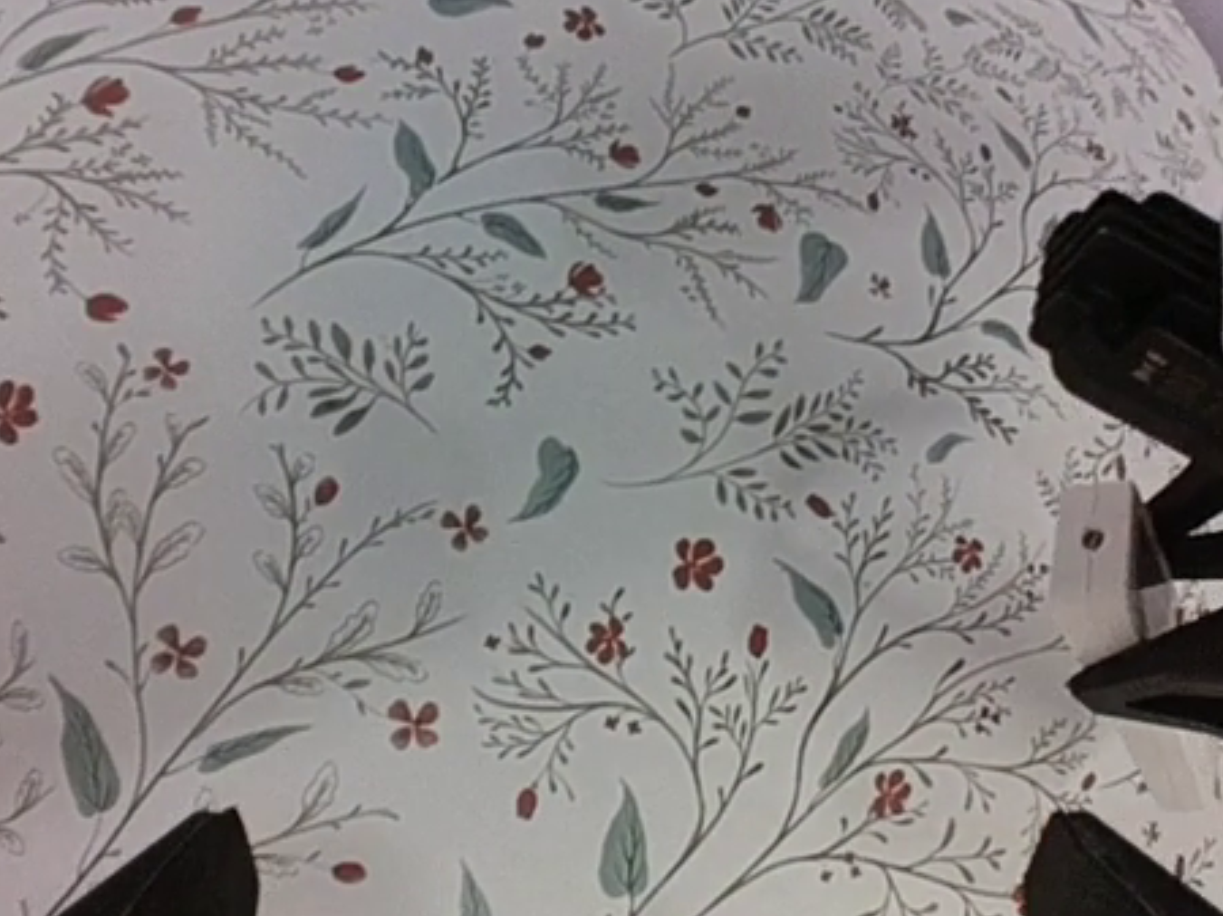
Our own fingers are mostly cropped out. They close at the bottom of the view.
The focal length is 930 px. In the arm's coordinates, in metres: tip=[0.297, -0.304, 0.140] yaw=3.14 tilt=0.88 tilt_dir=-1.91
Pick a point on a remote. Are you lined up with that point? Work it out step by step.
Remote: at (1104, 555)
Where the gripper would land, going straight down: (435, 807)
Error right in the picture ≈ 0.129 m
Error up in the picture ≈ 0.053 m
Picture right, in the arm's axes = (cos(yaw), sin(yaw)) = (cos(3.14), sin(3.14)) = (-1.000, 0.002)
Picture up, in the arm's axes = (-sin(yaw), cos(yaw)) = (-0.002, -1.000)
Move = error right * picture right + error up * picture up = 0.129 * (-1.000, 0.002) + 0.053 * (-0.002, -1.000) = (-0.129, -0.053) m
New position = tip + move = (0.297, -0.304) + (-0.129, -0.053) = (0.168, -0.357) m
Distance to move = sqrt((-0.129)^2 + (-0.053)^2) = 0.139 m
Lined up (within 0.02 m)? 0.139 >= 0.02, so no
